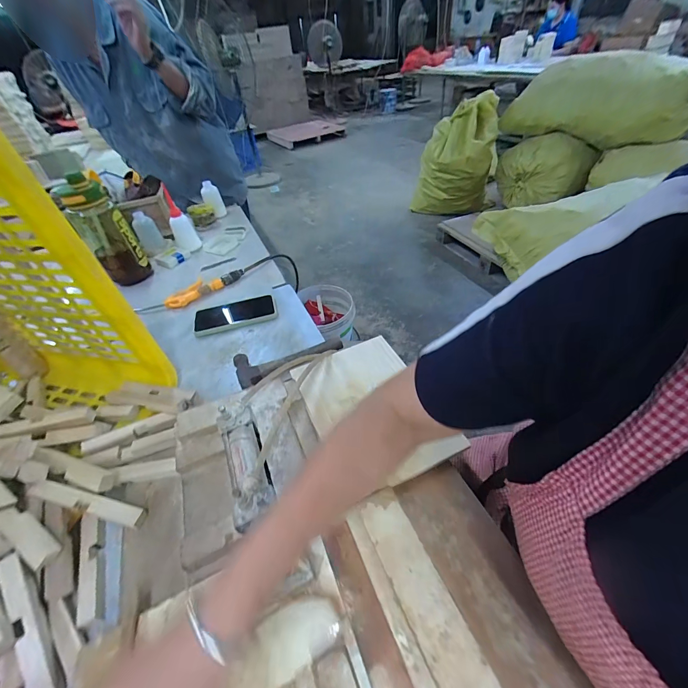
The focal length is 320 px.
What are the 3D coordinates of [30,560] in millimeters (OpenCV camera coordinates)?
(-335, 231, 343)

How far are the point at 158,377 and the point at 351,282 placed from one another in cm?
159.5

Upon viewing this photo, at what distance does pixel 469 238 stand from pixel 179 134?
160.3cm

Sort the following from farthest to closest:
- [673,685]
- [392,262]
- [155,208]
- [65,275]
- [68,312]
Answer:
[392,262] → [155,208] → [68,312] → [65,275] → [673,685]

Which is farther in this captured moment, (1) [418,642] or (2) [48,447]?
(2) [48,447]

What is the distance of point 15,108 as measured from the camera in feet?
5.393

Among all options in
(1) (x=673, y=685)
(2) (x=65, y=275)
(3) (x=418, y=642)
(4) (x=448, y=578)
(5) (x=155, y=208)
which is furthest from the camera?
(5) (x=155, y=208)

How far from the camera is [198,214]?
100.3 centimetres

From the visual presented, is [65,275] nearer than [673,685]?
No

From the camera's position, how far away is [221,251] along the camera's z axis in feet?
2.970

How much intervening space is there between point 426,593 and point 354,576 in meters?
0.068

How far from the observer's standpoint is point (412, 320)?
165.9cm

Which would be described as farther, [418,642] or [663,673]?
[418,642]

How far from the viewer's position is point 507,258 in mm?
1448

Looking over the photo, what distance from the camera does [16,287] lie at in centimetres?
46.3

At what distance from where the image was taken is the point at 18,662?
30.2 cm

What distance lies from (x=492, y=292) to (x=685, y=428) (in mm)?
1723

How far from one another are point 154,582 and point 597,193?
183.7 centimetres

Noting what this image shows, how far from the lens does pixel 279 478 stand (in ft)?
1.210

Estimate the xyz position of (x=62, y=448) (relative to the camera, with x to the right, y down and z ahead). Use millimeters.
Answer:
(-388, 145, 444)

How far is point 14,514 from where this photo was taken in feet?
1.176

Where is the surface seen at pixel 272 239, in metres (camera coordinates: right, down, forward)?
(-0.507, -0.738, 2.274)

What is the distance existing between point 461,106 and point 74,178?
79.46 inches
